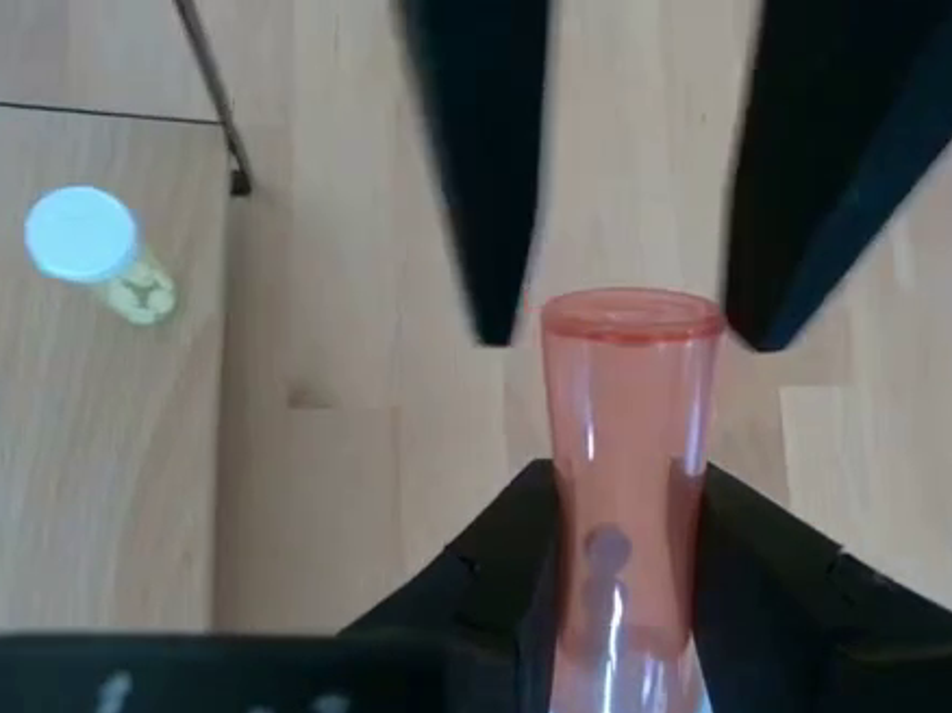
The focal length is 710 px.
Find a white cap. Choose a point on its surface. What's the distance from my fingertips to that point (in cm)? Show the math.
Where the fingertips would meet: at (611, 507), depth ≈ 10.9 cm
White cap: at (79, 227), depth ≈ 19.5 cm
Forward = object depth − fingertip depth = 19.5 − 10.9 = 8.6 cm
Right of the fingertips ≈ -13.9 cm
Down from the fingertips ≈ -6.3 cm
Total distance = √(forward² + right² + down²) = √(8.6² + (-13.9)² + (-6.3)²) = 17.5 cm
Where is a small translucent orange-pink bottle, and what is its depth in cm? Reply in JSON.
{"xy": [629, 338], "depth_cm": 8.8}
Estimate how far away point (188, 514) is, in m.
0.241
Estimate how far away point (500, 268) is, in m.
0.078
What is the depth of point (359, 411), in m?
0.301
